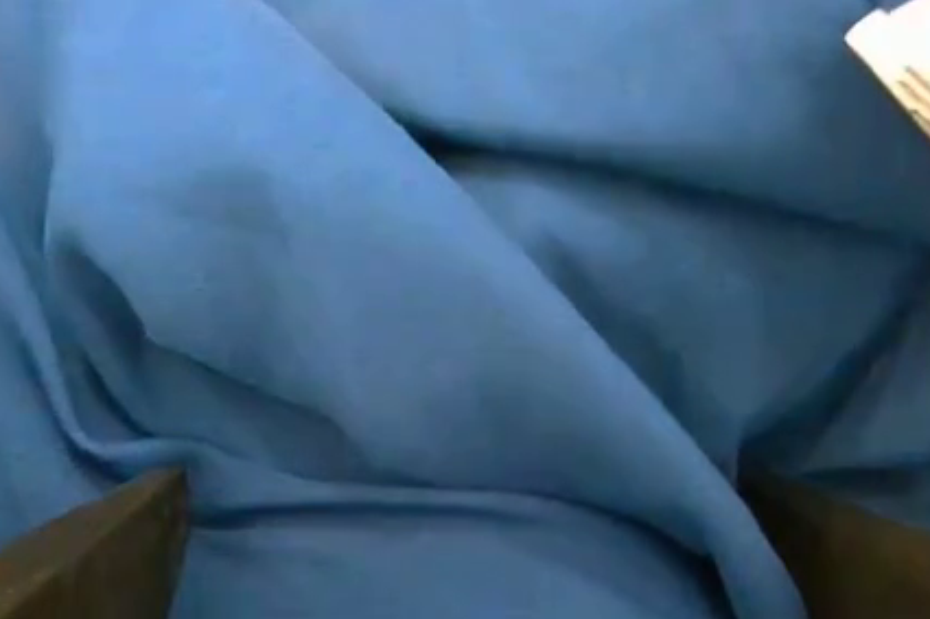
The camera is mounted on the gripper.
Question: How far away does the cloth seen at column 475, row 263 sit from the point where this was shot?
A) 9 cm B) 6 cm
Answer: A) 9 cm

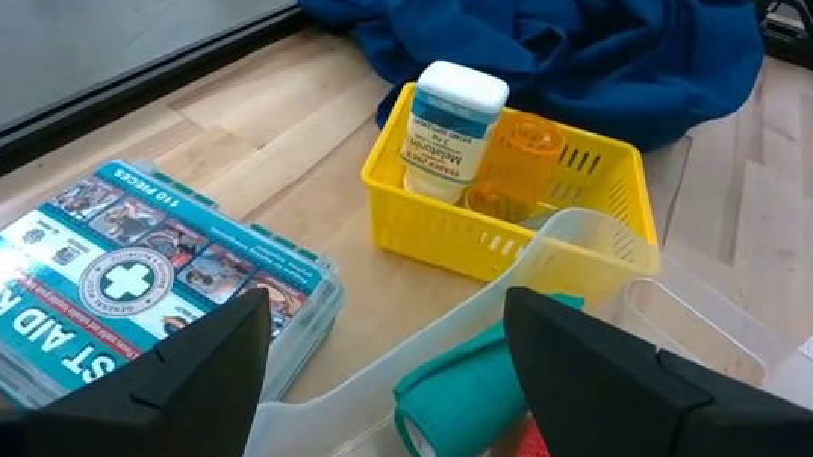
Question: How far away does the white bottle seen at column 461, row 96 sit from the point where this was shot?
A) 26 cm B) 12 cm C) 18 cm D) 8 cm
Answer: A) 26 cm

